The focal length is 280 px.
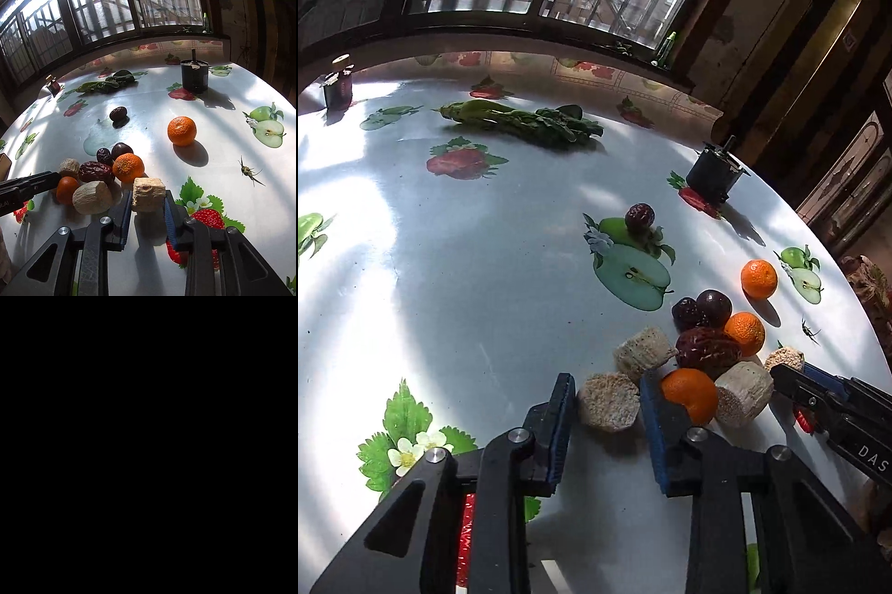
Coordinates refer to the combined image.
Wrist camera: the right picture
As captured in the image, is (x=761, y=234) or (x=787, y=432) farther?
(x=761, y=234)

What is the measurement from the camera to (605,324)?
6.08 inches

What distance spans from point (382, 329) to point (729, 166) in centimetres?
35.3

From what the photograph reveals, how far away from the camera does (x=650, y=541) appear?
8.9cm

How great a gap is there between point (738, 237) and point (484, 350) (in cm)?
28.4

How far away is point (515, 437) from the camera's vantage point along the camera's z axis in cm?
7.4

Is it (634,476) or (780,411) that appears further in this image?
(780,411)

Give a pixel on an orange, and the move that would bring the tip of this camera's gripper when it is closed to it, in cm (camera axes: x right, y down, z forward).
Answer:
[688,392], offset (3.7, 0.4, -1.0)

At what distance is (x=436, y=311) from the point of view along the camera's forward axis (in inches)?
4.91

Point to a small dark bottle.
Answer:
(338, 86)

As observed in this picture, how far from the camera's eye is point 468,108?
0.756 ft

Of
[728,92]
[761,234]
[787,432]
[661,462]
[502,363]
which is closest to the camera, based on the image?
[661,462]

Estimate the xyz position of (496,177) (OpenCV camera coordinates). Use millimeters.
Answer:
(-80, -97, 204)

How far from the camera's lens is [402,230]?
144mm

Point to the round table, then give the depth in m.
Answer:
(449, 283), 0.136 m

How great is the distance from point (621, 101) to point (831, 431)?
1.827ft

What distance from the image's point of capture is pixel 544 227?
0.18 m

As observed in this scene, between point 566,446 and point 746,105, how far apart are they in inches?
58.59

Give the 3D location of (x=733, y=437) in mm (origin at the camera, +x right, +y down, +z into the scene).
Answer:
(80, 82, 135)

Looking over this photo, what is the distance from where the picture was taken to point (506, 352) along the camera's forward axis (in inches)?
4.97
